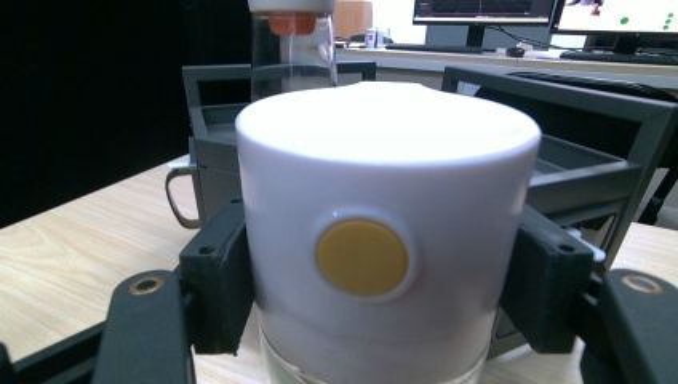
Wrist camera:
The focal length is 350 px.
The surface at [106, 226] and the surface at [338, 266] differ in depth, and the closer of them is the surface at [338, 266].
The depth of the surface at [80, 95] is 121 centimetres.
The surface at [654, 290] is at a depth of 6 centimetres.
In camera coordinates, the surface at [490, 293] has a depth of 7 centimetres.
